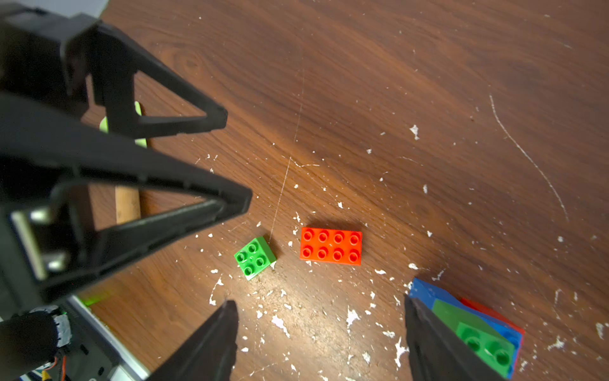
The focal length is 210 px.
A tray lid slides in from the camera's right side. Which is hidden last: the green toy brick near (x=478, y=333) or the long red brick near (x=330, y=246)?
the long red brick
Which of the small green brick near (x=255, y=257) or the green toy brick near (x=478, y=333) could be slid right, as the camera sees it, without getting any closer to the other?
the green toy brick
